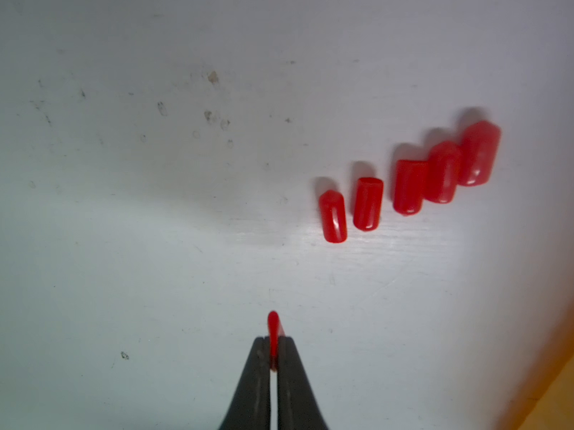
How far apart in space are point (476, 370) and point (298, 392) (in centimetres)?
15.8

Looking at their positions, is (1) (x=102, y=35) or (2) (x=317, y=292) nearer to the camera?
(1) (x=102, y=35)

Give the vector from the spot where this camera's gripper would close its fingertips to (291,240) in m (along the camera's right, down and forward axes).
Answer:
(0.006, -0.037, 0.034)

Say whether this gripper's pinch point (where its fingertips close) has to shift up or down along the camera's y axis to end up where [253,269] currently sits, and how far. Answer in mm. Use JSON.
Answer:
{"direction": "up", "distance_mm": 20}

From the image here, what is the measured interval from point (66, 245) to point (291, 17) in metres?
0.169

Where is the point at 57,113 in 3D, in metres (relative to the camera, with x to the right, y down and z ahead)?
(-0.110, -0.046, 0.110)

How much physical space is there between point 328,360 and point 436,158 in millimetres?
135

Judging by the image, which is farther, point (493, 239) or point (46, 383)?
point (46, 383)

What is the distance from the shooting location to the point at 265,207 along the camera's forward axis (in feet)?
0.403

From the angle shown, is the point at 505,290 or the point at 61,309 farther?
the point at 61,309

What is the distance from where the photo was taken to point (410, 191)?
108 mm

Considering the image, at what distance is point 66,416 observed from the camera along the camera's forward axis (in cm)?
22.1

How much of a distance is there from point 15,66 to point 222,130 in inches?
3.83

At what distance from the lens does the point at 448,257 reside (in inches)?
5.04

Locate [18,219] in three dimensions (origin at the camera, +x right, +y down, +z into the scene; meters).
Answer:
(-0.159, 0.003, 0.135)

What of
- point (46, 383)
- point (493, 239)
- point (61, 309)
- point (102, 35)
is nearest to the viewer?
point (102, 35)

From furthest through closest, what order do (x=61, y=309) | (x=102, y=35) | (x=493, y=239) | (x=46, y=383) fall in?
(x=46, y=383)
(x=61, y=309)
(x=493, y=239)
(x=102, y=35)

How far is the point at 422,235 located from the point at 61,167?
0.619ft

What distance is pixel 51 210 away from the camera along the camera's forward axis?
0.432ft

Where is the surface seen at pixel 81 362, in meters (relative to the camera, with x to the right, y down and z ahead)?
(-0.164, 0.111, 0.186)

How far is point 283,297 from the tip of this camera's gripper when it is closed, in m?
0.050

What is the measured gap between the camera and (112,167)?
11.9cm

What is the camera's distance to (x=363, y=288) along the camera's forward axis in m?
0.139

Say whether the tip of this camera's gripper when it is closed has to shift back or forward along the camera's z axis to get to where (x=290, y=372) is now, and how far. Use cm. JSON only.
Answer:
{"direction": "back", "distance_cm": 2.2}

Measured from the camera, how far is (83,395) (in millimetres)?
204

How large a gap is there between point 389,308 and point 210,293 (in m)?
0.108

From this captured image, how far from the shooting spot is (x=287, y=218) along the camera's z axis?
4.90 inches
